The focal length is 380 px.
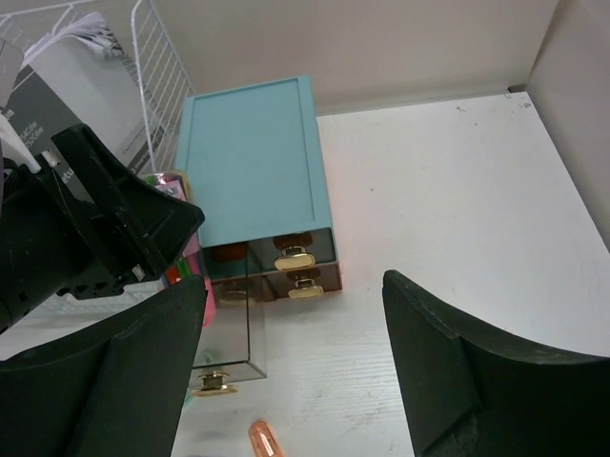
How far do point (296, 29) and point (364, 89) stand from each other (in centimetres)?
15.5

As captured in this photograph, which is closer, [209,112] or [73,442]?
[73,442]

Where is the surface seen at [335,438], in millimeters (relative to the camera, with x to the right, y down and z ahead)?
(29, 210, 378)

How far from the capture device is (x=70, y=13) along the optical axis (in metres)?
0.453

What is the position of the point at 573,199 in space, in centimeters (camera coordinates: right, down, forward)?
(34.5, -4.1, 48.2)

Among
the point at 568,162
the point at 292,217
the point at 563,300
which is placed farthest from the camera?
the point at 568,162

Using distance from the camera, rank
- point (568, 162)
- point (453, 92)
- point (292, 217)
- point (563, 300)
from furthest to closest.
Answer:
1. point (453, 92)
2. point (568, 162)
3. point (563, 300)
4. point (292, 217)

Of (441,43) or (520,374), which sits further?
(441,43)

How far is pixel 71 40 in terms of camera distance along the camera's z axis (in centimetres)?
38.9

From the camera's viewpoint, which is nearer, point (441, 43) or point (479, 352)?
point (479, 352)

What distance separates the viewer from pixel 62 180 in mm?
203

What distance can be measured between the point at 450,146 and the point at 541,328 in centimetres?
28.6

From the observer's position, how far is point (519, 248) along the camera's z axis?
1.498ft

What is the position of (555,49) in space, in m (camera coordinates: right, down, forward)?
(0.355, -0.260, 0.532)

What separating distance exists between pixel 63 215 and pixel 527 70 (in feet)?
2.244

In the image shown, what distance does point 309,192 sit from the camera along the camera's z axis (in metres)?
0.366

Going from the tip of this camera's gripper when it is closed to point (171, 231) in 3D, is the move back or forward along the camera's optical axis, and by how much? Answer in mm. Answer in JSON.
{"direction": "forward", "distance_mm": 118}

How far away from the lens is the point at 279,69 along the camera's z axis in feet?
1.973

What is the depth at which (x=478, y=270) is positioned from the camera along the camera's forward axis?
1.477ft

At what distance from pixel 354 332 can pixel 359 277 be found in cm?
7.1

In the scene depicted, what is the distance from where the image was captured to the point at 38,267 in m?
0.192

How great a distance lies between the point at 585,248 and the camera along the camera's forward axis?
44.4 centimetres

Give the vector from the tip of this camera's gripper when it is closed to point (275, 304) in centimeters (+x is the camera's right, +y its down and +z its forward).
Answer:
(-3.3, 7.1, 31.8)

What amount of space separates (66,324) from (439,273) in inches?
19.33

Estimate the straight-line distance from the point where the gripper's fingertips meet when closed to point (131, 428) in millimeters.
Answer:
77

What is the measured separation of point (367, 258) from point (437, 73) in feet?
1.139

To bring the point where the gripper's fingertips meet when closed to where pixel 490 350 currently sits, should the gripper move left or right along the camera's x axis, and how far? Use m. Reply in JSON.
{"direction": "right", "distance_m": 0.039}
